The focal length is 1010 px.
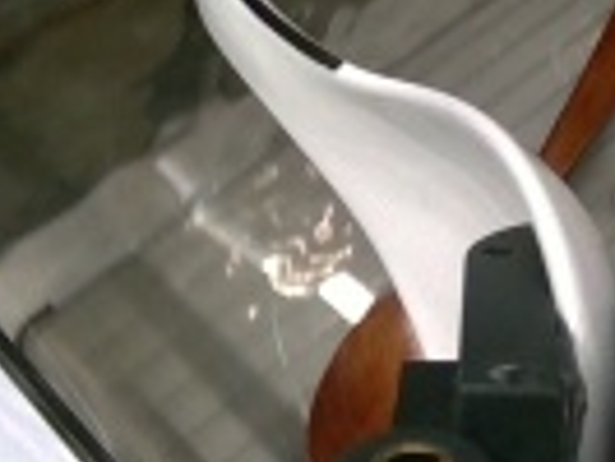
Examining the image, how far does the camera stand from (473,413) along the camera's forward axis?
0.074m

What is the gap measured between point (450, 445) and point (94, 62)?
0.174m

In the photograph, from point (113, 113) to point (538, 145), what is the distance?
0.102 meters

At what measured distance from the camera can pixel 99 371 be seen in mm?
231

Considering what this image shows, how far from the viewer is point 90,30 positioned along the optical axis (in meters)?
0.221

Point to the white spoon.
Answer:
[395,173]

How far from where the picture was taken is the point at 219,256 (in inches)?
9.60

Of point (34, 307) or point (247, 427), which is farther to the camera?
point (34, 307)

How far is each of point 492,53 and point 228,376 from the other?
0.114 m

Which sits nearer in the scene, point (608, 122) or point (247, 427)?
point (247, 427)

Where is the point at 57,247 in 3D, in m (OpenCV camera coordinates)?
(-0.057, 0.004, 0.250)

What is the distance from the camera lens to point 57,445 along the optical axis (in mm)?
221

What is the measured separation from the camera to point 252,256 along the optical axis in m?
0.242

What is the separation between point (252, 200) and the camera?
252 mm

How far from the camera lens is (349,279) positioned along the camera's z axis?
23.5 centimetres

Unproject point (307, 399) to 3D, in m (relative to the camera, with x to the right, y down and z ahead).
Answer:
(0.001, 0.036, 0.219)

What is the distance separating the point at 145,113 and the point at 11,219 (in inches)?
1.52
